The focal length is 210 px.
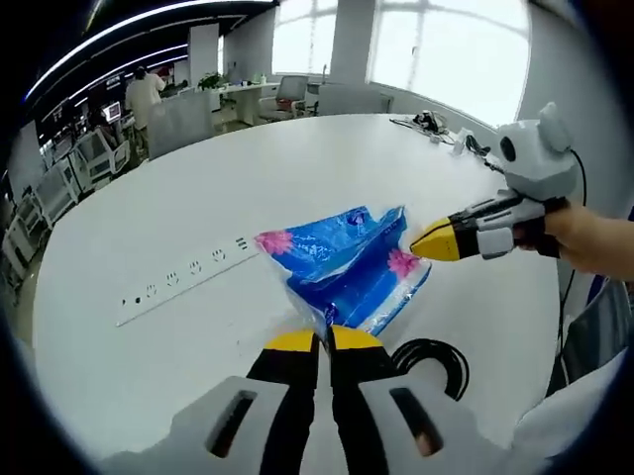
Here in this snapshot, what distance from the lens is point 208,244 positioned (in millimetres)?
291

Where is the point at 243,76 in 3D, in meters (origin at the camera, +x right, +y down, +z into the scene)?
(-2.042, -4.008, 3.861)

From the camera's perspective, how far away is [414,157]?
0.627 metres

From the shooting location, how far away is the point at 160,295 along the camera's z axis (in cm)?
21.8

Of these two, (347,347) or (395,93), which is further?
(395,93)

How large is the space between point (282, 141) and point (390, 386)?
670mm

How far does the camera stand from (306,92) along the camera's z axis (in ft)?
7.480

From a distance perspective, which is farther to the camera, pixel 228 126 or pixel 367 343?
pixel 228 126

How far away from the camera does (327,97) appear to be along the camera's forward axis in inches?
43.71

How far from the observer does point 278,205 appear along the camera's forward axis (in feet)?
1.224

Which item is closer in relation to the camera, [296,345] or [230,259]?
[296,345]

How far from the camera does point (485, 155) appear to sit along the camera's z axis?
0.853m

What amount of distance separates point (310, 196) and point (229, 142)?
0.419m

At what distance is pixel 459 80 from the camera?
1.260 metres

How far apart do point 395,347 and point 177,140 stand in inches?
57.08

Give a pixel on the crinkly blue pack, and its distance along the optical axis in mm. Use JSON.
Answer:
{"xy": [347, 262], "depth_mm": 133}

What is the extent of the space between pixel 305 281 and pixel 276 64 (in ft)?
14.644

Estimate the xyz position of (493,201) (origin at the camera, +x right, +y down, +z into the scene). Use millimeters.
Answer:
(167, -33, 154)
